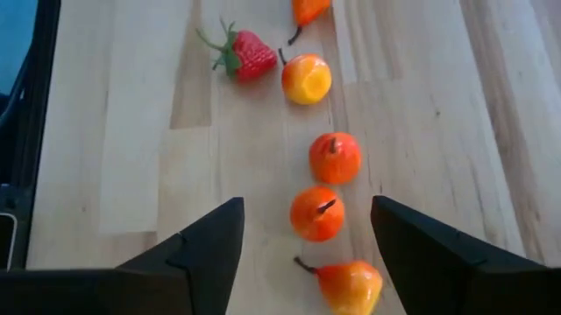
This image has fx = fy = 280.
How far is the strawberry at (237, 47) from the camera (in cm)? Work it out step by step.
Actual span ≈ 4.0 cm
Edge pixels: (228, 26), (252, 79)
Apparent span = √((252 − 228)² + (79 − 26)²) = 58 px
Depth = focal length × actual span ÷ apparent span = 280 × 4.0 ÷ 58 = 19.3 cm
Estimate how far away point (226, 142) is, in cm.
19.6
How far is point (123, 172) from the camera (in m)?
0.199
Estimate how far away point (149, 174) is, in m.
0.197
